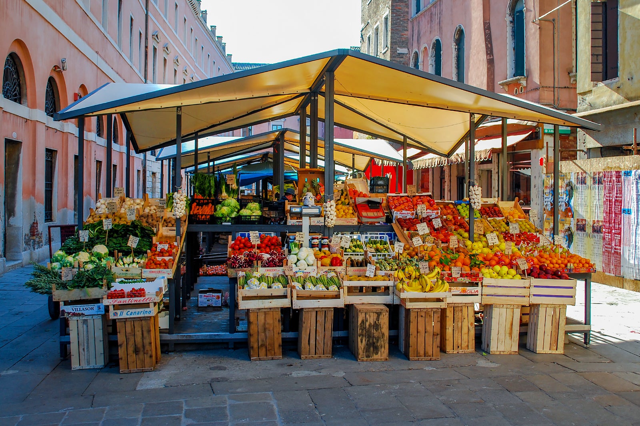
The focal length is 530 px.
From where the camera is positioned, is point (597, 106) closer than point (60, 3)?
Yes

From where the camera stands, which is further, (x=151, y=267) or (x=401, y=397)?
(x=151, y=267)

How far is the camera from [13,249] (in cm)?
1202

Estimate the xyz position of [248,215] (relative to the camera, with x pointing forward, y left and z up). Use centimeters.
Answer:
(773, 105, -4)

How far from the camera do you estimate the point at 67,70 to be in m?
14.9

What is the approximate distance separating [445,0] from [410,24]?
15.2 feet

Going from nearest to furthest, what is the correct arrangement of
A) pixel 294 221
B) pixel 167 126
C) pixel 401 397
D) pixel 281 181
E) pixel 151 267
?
pixel 401 397
pixel 151 267
pixel 294 221
pixel 167 126
pixel 281 181

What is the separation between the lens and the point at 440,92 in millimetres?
7723

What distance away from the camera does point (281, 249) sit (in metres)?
7.41

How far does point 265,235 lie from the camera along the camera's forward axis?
7863 mm

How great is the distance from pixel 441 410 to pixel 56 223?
12.8m

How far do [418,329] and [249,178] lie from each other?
17.4 m

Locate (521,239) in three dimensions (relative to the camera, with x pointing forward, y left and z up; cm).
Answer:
(822, -312, -42)

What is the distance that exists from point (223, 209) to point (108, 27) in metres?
14.4

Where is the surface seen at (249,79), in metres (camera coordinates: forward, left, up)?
(6.95, 0.93, 1.76)

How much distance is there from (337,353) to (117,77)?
17.7 m

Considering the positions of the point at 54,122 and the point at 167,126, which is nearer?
the point at 167,126

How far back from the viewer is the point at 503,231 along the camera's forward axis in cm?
869

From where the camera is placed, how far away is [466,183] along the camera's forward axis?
31.3 ft

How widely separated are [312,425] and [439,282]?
258 centimetres

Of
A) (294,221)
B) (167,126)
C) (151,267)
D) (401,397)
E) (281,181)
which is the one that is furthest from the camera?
(281,181)

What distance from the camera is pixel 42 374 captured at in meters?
5.45

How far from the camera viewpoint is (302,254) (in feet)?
22.4
